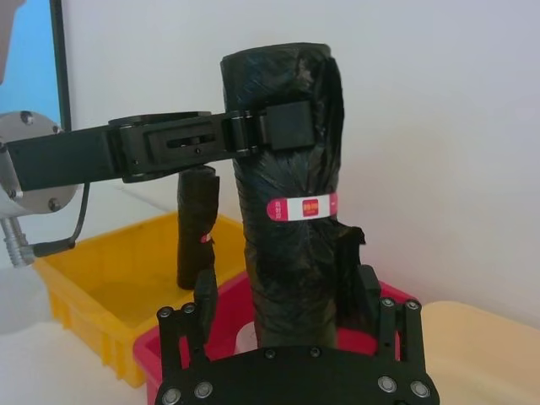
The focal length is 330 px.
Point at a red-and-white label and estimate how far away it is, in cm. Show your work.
Location: (282, 210)
Endpoints: (266, 211), (336, 205)
Size in pixels = sqrt((336 - 266)**2 + (211 - 205)**2) = 70 px
Actual size ~ 3.3 cm
Depth = focal length * actual size / size in pixels = 330 * 3.3 / 70 = 15.6 cm
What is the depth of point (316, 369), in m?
0.104
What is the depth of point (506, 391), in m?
0.334
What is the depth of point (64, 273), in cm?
35.8
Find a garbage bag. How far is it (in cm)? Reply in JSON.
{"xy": [289, 255], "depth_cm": 15.4}
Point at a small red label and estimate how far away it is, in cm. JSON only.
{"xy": [310, 206], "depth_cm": 14.7}
